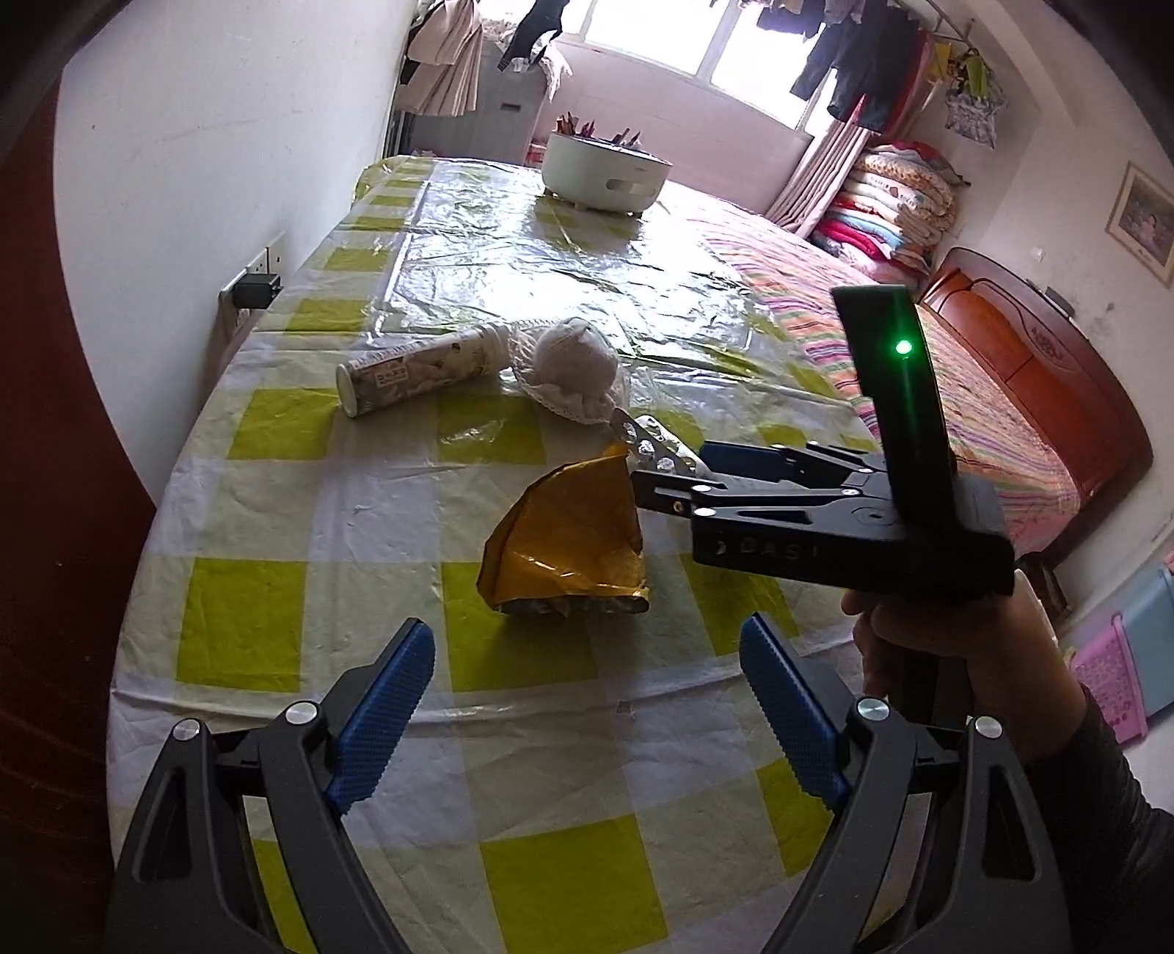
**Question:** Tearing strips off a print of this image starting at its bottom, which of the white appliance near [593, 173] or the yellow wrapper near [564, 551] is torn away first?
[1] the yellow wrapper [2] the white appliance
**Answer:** [1]

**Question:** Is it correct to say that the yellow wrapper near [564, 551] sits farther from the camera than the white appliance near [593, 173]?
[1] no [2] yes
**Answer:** [1]

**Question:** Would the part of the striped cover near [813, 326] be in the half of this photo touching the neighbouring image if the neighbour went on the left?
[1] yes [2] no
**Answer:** [2]

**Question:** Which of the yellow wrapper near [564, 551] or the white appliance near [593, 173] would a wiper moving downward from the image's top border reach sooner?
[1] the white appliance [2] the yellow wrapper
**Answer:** [1]

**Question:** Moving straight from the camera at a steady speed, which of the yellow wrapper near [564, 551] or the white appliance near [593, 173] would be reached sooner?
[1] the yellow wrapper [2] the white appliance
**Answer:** [1]

